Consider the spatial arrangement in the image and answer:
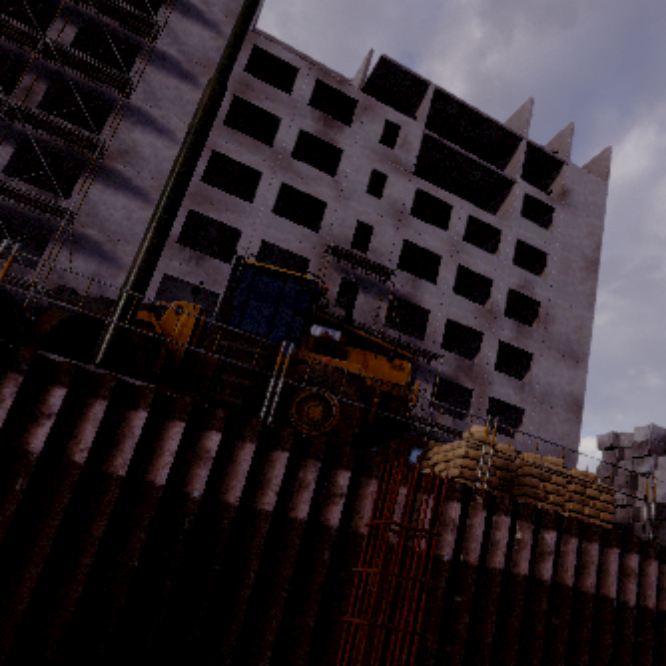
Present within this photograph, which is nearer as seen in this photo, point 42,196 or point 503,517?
point 503,517

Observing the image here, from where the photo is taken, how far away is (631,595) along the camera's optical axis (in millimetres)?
10750

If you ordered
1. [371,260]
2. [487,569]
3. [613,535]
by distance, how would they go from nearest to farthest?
[487,569] < [613,535] < [371,260]

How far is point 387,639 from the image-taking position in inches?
367

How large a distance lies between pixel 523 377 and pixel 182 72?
91.3 feet

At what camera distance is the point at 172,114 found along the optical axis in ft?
124

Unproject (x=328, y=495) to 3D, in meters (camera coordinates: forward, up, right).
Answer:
(9.69, -2.49, 0.00)

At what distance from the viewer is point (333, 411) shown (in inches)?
482

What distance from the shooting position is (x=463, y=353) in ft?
143

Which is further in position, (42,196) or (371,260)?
(371,260)

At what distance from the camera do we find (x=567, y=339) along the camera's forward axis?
4264cm

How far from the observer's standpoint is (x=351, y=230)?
130 ft

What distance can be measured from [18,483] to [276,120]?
36.0 m

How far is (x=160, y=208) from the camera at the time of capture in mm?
10934

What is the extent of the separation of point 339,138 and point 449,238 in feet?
30.1

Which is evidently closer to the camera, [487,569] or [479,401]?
[487,569]

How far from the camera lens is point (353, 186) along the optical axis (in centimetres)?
4047

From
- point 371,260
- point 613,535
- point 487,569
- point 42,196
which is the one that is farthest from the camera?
point 371,260

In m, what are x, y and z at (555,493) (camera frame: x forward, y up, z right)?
(12.00, -3.22, 4.49)

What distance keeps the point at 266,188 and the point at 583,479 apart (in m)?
30.2

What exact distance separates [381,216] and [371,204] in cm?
94

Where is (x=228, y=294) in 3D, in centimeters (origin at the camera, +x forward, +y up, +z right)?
(1410, 76, -204)

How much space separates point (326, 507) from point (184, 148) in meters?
6.34
